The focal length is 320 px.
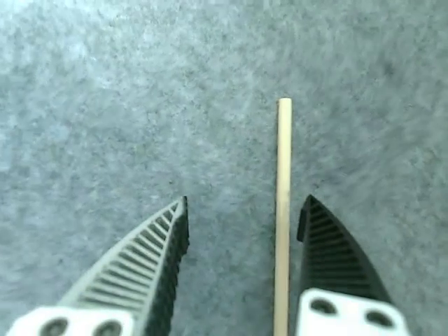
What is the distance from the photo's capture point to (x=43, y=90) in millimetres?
131

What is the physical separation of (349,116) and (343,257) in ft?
0.24

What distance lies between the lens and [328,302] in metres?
0.08

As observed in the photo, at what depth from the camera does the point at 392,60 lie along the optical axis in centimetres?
14.7

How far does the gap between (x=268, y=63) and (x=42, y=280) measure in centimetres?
13.6

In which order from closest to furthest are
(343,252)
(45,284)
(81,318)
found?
(81,318) < (343,252) < (45,284)

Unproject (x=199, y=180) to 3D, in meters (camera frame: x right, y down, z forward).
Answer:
(-0.008, 0.006, 0.142)

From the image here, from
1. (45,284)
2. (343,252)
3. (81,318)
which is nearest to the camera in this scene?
(81,318)

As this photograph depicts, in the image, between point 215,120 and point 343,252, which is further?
point 215,120

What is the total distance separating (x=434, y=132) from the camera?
0.15 metres

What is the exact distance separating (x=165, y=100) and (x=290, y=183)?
6.7 centimetres

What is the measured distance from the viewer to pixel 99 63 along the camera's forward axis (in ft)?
0.43

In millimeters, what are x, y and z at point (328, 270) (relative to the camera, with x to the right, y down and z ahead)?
(33, 31, 95)

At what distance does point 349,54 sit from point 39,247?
0.16 m

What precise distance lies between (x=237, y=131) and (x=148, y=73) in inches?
1.78

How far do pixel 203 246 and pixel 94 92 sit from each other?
8.1cm

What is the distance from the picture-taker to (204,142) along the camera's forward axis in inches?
5.53

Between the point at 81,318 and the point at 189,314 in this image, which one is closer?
the point at 81,318

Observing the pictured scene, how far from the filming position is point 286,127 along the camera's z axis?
0.14 meters

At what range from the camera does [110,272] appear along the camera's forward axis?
91 millimetres

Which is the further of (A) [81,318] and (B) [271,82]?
(B) [271,82]

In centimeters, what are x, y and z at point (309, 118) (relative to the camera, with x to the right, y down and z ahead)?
(4.2, -2.2, 14.5)

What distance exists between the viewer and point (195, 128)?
13.9 cm
